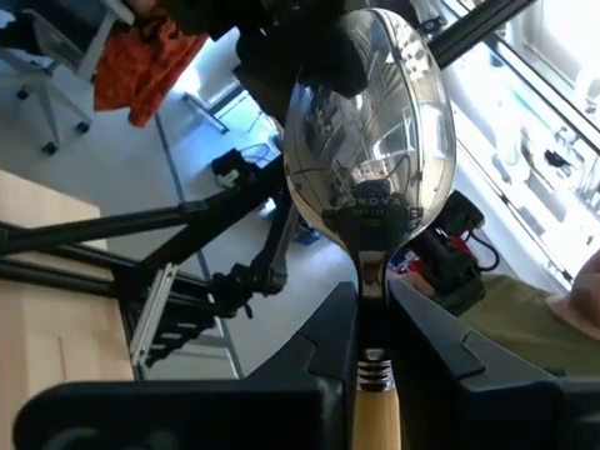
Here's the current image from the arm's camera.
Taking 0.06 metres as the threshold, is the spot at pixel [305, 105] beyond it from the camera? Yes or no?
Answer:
yes
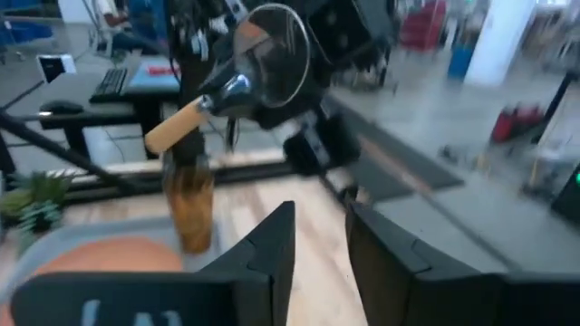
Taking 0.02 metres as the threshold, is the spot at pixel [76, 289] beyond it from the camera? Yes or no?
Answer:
yes
